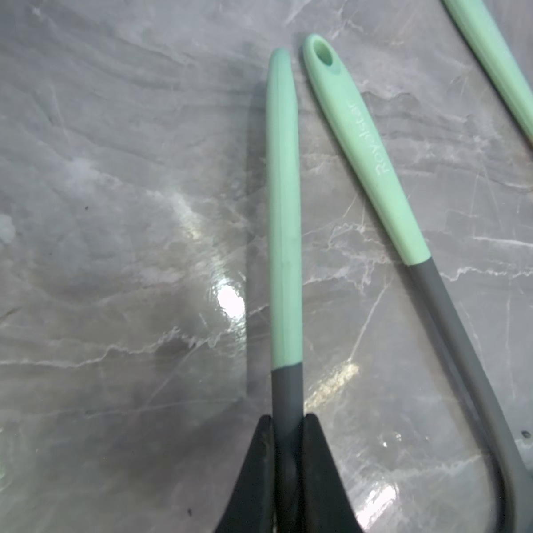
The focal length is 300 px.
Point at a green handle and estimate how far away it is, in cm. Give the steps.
Position in the image: (335, 89)
Edges: (310, 35), (414, 264)
Span in pixels = sqrt((414 - 310)^2 + (264 - 35)^2) = 252 px
Actual span: about 11.0 cm
Distance from the camera = focal length * actual span / span in pixels = 300 * 11.0 / 252 = 13.1 cm
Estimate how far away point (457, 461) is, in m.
0.140
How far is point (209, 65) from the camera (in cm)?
13.0
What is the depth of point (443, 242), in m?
0.157
